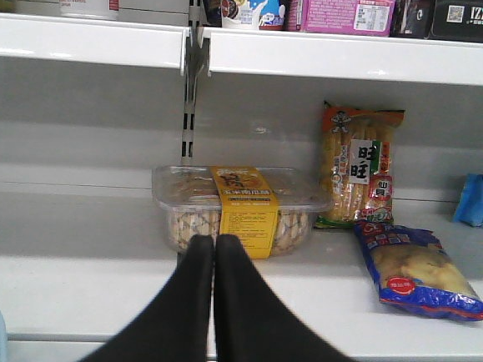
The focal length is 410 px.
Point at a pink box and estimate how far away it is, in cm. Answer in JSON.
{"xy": [319, 12], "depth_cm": 38.3}
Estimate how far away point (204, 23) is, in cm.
63.5
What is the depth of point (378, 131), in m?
0.66
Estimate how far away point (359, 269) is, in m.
0.56
